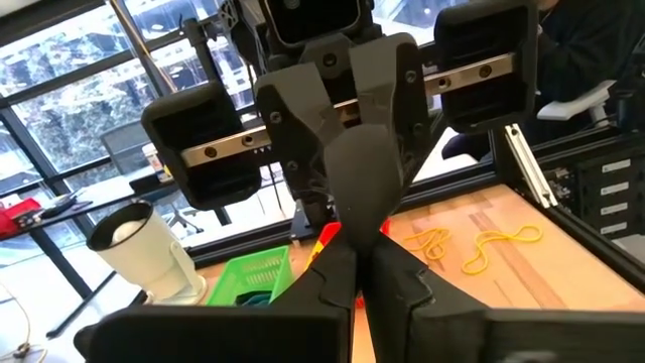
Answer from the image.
Could you estimate how far the spot at pixel (614, 99) is from the camera?
58.4 cm.

In the actual world, the spot at pixel (516, 20) is how far from the spot at pixel (61, 335)?
They're about 296.4 cm apart.

hey which is further back, the spot at pixel (498, 25) or the spot at pixel (85, 320)
It would be the spot at pixel (85, 320).

If you stretched a string from the spot at pixel (498, 25) straight to the spot at pixel (85, 320), how long would it be?
Roughly 292.8 cm in a straight line.

